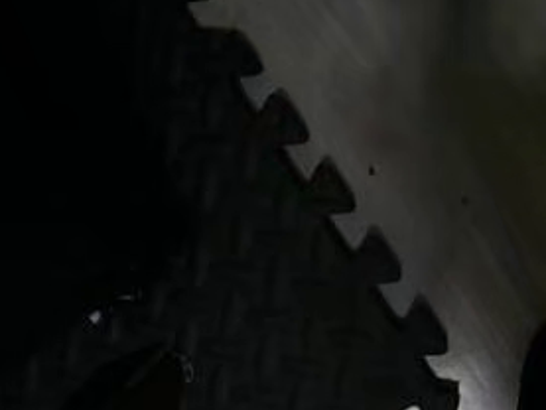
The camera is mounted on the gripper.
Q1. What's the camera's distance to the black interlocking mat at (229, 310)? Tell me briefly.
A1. The depth is 0.573 m.

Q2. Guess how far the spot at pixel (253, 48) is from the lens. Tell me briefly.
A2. Somewhere near 0.594 m.

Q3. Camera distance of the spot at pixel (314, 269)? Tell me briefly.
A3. 0.565 m.

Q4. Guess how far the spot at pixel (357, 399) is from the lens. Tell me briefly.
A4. Its depth is about 0.554 m.

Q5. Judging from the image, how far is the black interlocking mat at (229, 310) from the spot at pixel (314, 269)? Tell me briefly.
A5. The distance is about 0.067 m.

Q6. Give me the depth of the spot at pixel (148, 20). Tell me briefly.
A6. Depth: 0.609 m.

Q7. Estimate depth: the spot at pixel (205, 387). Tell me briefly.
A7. It's about 0.573 m away.

